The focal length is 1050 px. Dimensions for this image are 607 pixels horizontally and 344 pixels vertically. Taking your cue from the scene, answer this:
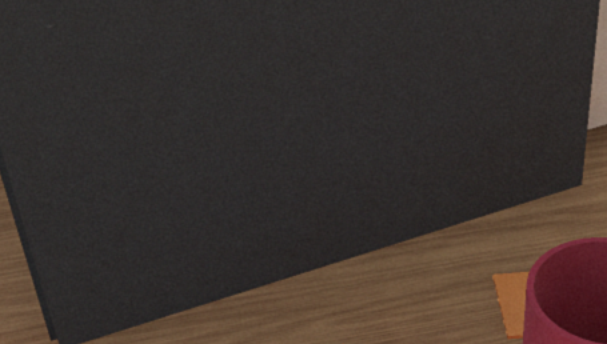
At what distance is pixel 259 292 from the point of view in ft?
1.884

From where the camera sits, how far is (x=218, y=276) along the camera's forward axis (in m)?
0.563

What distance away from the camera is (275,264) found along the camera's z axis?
573mm

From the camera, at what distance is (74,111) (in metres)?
0.481

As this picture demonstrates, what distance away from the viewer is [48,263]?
1.707 ft

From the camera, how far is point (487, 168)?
0.592m

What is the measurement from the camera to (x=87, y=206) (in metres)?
0.510

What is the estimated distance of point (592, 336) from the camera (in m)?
0.478
